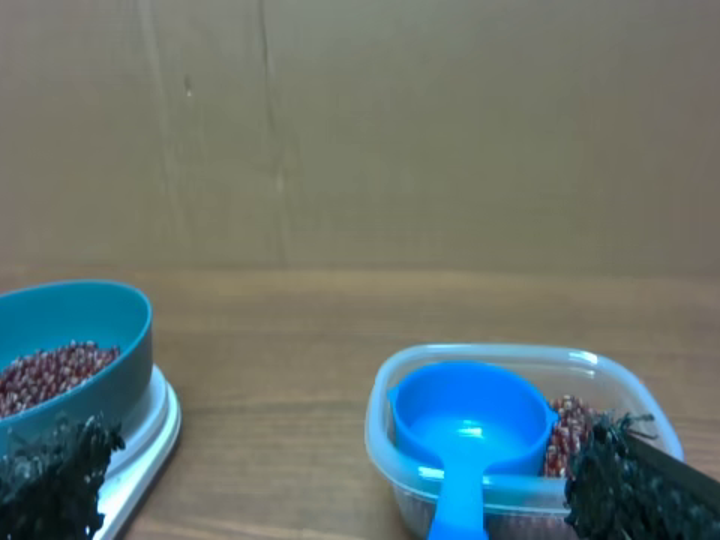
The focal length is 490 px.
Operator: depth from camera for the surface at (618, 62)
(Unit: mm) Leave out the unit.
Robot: 498
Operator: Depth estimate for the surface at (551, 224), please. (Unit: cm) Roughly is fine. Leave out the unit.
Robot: 57
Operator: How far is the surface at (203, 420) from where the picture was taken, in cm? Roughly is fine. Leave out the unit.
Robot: 38
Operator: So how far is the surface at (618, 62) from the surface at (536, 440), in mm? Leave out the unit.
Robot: 415
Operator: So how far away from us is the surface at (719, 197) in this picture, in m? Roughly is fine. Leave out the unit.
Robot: 0.54
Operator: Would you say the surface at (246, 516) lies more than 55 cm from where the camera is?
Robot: no
